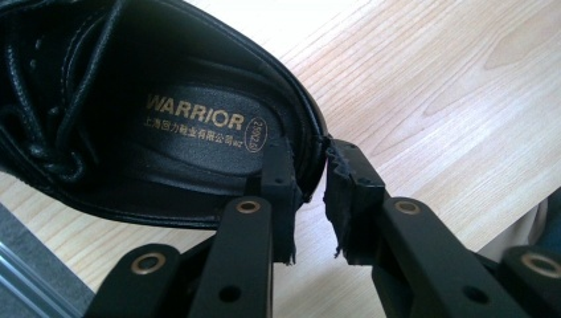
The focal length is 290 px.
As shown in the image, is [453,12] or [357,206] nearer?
[357,206]

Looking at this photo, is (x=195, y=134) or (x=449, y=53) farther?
(x=449, y=53)

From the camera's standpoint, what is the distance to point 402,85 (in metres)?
0.206

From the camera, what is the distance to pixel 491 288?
4.9 centimetres

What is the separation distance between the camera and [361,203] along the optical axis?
8.0 centimetres

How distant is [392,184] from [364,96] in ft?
0.231

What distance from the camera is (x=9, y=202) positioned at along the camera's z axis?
0.178 metres

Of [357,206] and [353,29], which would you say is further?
[353,29]

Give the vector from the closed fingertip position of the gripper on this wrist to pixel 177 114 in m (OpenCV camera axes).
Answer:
(-0.070, -0.028, 0.056)

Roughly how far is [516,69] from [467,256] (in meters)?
0.234

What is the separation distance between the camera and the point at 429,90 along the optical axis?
21.0 cm

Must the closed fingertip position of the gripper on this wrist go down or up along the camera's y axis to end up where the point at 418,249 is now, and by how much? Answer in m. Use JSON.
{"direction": "down", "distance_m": 0.017}

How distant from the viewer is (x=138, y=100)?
6.55 inches

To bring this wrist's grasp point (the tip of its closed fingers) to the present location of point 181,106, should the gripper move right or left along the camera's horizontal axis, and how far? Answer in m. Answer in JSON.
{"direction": "left", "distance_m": 0.068}

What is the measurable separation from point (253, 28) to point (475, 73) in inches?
6.61

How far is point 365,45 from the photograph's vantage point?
0.649 ft

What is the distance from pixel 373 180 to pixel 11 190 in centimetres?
21.6

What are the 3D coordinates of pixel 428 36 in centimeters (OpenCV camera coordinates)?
(10.5, -8.8, 20.4)

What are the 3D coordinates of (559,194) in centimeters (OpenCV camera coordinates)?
(23.9, 3.0, 24.5)

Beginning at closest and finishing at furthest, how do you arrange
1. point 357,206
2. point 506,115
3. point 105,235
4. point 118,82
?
point 357,206 < point 118,82 < point 105,235 < point 506,115

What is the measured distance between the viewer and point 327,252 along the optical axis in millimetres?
217

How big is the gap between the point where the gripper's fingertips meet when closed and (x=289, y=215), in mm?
34

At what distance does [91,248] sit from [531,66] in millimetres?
347

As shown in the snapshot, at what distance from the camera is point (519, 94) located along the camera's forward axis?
0.223 m

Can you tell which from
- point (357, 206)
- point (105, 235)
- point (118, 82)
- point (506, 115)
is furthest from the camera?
point (506, 115)

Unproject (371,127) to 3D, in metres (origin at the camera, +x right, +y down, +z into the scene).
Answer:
(0.065, -0.023, 0.208)

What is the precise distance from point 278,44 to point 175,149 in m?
0.094
